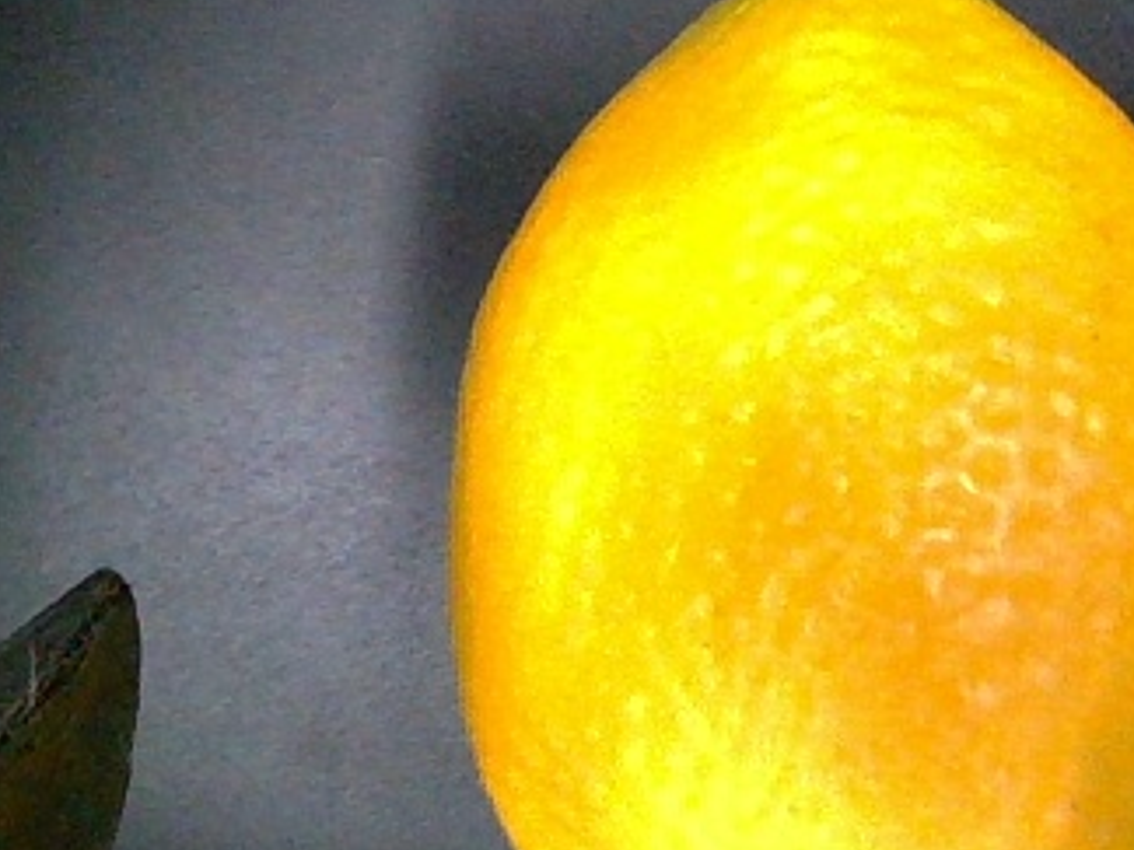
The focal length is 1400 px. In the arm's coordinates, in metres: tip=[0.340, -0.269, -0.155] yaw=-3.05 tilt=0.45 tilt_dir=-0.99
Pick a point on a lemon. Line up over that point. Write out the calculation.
Lemon: at (876, 480)
Going straight down, the gripper lands at: (705, 633)
Error right in the image ≈ 0.013 m
Error up in the image ≈ 0.016 m
Image right, in the arm's axes = (cos(yaw), sin(yaw)) = (cos(-3.05), sin(-3.05)) = (-0.996, -0.091)
Image up, in the arm's axes = (-sin(yaw), cos(yaw)) = (0.091, -0.996)
Move = error right × image right + error up × image up = 0.013 × (-0.996, -0.091) + 0.016 × (0.091, -0.996) = (-0.011, -0.017) m
Goal = tip + move = (0.340, -0.269) + (-0.011, -0.017) = (0.329, -0.286) m
Length of the move = √((-0.011)² + (-0.017)²) = 0.02025 m
Lined up to begin with (within 0.02 m)? 0.02025 ≥ 0.02, so no
